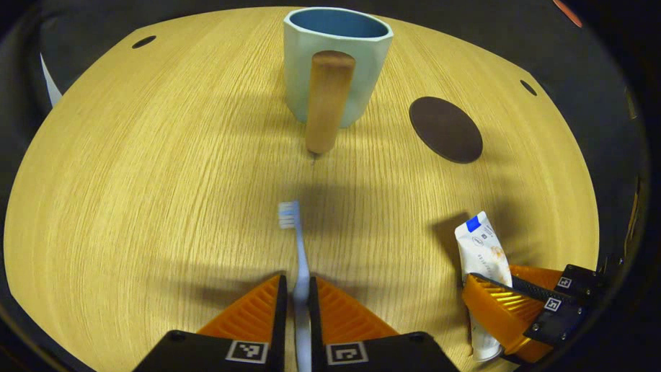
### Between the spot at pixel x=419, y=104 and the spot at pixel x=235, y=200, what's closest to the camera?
The spot at pixel x=235, y=200

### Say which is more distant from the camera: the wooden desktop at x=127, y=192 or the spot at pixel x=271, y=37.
The spot at pixel x=271, y=37

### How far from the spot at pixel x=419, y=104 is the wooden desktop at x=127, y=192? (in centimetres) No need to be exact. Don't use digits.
Thirty-two centimetres

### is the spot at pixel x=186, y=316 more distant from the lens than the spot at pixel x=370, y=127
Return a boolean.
False

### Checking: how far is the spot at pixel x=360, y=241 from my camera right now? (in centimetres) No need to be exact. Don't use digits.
Seventeen centimetres

